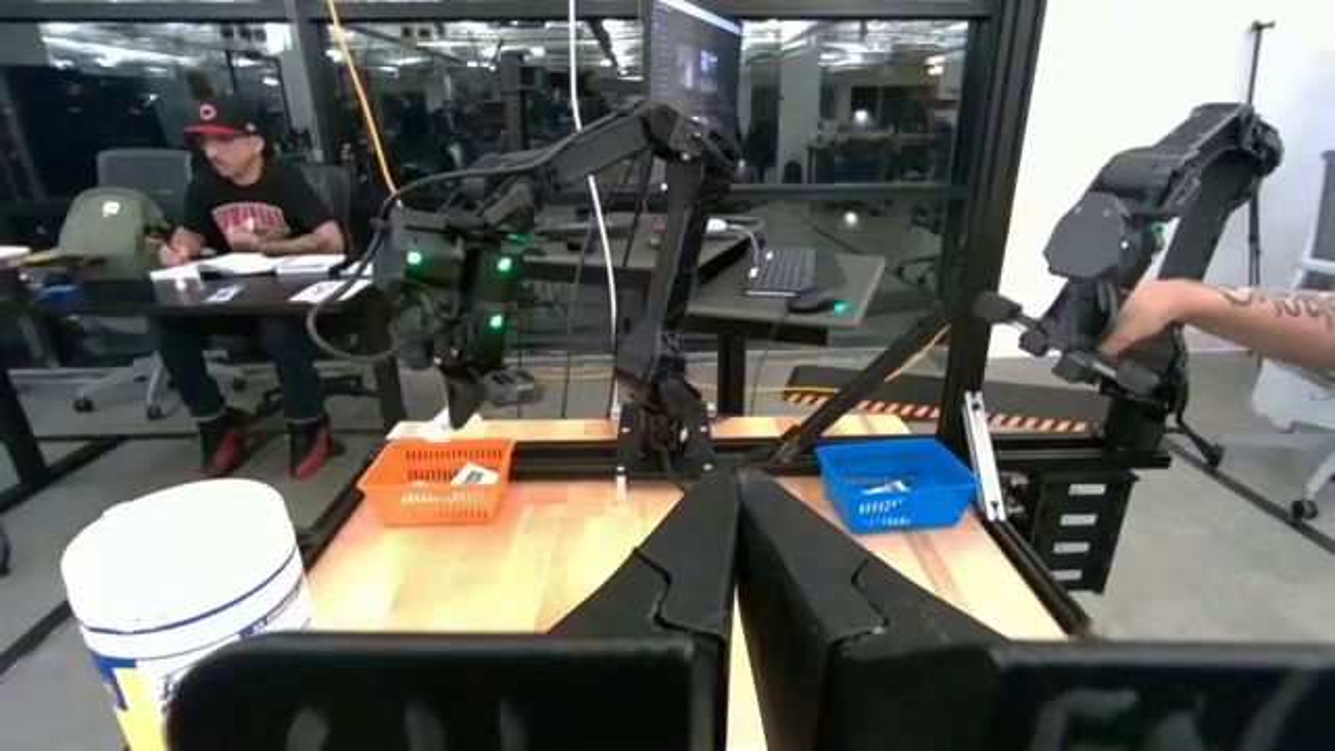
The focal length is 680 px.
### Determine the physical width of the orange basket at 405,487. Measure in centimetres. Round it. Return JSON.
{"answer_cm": 16}

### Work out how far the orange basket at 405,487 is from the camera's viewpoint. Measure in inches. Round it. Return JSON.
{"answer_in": 29}

